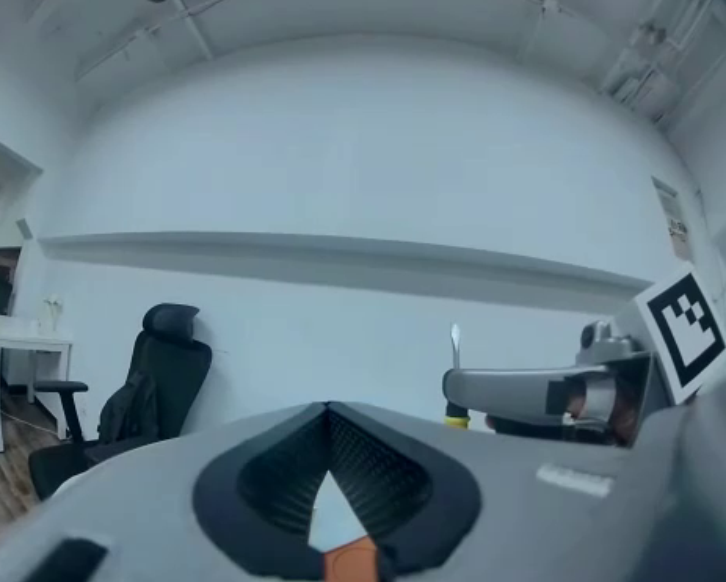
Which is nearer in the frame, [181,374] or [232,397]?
[181,374]

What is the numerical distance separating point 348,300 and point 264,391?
0.508 metres

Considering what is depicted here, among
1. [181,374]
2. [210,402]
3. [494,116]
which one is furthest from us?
[494,116]

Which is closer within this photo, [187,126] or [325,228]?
[325,228]

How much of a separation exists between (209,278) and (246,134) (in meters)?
0.742

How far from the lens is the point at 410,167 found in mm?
884

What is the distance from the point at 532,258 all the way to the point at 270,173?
3.561 feet

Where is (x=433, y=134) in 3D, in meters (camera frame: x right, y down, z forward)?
(0.325, -0.666, 0.917)

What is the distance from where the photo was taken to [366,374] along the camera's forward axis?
2.872ft

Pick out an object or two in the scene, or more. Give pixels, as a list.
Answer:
- screwdriver (453, 356)

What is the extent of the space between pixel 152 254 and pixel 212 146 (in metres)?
0.676

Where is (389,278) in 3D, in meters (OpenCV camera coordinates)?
(0.107, -0.050, 0.952)

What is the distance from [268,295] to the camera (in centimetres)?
93.4

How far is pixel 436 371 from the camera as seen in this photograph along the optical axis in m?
0.879

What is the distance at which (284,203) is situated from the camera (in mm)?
856

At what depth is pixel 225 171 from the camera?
2.933 feet

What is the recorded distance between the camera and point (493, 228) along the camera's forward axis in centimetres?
83.5

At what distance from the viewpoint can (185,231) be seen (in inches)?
32.93
